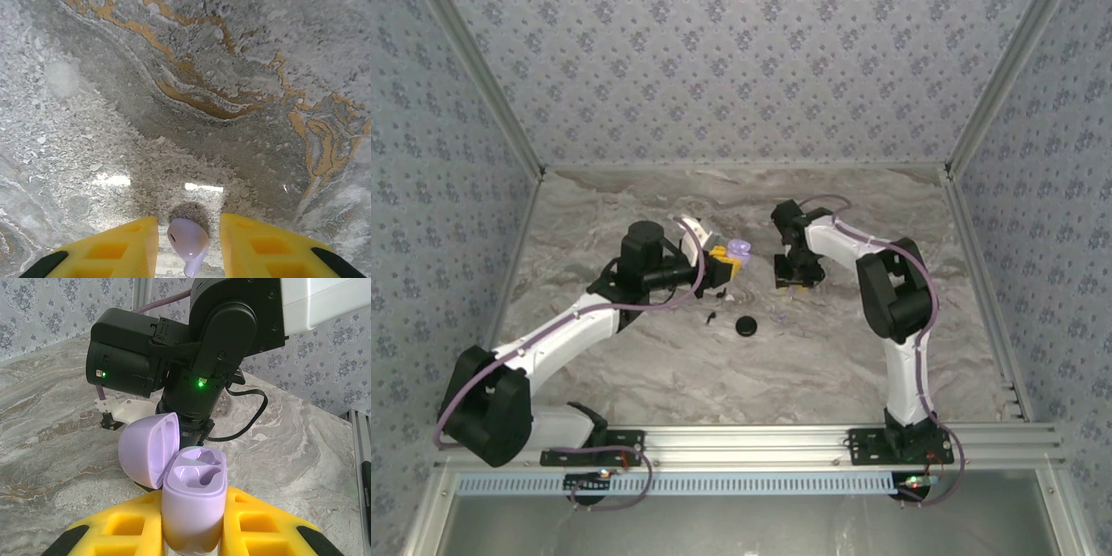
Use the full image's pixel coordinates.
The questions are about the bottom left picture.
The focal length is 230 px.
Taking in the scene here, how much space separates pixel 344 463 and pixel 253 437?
0.20m

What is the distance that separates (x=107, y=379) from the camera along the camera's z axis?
194mm

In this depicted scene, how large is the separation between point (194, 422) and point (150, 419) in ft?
0.46

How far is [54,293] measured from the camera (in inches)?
19.79

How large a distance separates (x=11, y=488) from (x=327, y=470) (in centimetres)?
52.2

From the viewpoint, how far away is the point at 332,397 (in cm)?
64.4

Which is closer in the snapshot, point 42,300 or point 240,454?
point 240,454

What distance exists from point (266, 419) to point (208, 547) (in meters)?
0.48

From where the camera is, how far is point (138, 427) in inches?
2.81

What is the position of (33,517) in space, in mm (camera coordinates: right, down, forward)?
(-182, 120, 271)

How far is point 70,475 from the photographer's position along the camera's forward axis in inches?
12.52

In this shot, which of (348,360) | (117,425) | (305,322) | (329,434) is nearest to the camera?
(305,322)

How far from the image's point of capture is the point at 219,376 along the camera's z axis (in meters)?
0.18

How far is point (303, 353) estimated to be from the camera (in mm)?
616

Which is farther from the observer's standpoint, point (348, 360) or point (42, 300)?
point (348, 360)

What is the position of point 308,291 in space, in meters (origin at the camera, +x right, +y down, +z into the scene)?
(0.078, -0.079, 0.141)

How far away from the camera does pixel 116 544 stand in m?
0.05

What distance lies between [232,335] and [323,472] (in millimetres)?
399

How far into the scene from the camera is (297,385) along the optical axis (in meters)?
0.67

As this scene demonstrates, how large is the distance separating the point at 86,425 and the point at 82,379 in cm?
12.7

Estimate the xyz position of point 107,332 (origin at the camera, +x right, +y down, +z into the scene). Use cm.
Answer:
(-6.0, -6.6, 17.7)

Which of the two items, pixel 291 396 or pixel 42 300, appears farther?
pixel 291 396

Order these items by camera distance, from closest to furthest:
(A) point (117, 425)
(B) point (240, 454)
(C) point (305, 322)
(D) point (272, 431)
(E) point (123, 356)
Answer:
(C) point (305, 322) → (E) point (123, 356) → (A) point (117, 425) → (B) point (240, 454) → (D) point (272, 431)
